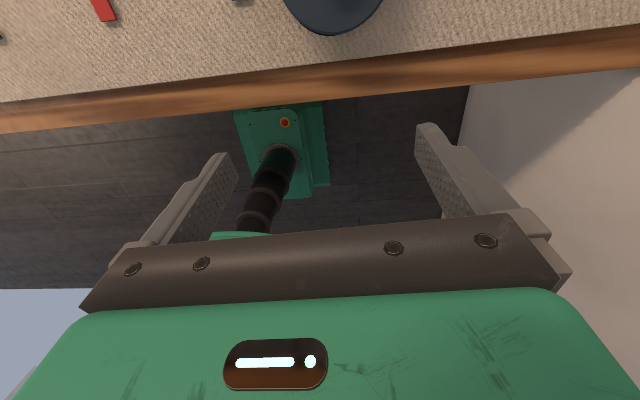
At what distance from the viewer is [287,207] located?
5.756 ft

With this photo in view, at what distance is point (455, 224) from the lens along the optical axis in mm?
62

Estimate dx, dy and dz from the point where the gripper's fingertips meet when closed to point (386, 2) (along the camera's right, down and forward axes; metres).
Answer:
(0.123, -0.338, 0.308)

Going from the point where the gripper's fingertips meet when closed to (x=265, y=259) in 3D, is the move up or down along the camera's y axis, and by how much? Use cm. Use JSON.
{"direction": "down", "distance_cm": 4.4}

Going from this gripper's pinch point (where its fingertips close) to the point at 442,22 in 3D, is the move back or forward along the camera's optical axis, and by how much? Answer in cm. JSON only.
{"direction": "forward", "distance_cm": 31.9}

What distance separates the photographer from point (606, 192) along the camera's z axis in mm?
598

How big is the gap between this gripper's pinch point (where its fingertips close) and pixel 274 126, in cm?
108.6

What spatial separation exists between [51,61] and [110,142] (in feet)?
3.980

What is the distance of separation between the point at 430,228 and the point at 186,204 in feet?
0.339

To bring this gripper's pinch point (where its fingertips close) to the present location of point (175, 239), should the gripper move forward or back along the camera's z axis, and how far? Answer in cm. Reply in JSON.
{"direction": "back", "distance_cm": 5.0}

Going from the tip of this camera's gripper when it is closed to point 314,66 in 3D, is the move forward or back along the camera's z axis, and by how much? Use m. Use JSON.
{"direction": "forward", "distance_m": 0.391}

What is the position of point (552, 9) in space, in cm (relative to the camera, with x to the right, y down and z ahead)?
(42.2, -34.6, 44.8)

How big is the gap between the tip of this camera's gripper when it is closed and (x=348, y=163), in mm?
1393

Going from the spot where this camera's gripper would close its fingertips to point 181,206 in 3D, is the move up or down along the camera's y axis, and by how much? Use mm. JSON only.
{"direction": "down", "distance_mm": 31}

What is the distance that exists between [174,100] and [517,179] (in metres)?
1.143

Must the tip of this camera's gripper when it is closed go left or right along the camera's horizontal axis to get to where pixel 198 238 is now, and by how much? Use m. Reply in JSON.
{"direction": "left", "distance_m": 0.056}

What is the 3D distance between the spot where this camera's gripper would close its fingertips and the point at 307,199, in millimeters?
1553

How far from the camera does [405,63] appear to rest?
1.727 ft

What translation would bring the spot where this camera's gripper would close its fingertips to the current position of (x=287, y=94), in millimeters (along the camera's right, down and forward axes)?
(-76, -220, 430)

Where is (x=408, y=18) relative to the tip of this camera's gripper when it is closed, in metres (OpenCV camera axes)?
(0.168, -0.317, 0.319)
